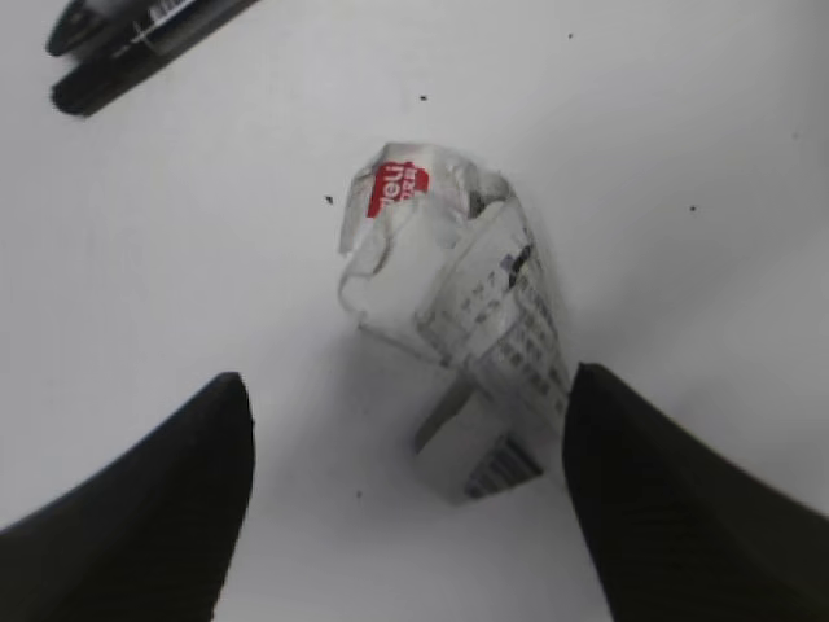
Shift needed to aim at the waste paper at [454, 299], excluding any forward motion? -> right by 0.5 in, then up by 0.2 in
How far must the jaws travel forward to reach the level of the waste paper? -> around 1.7 in
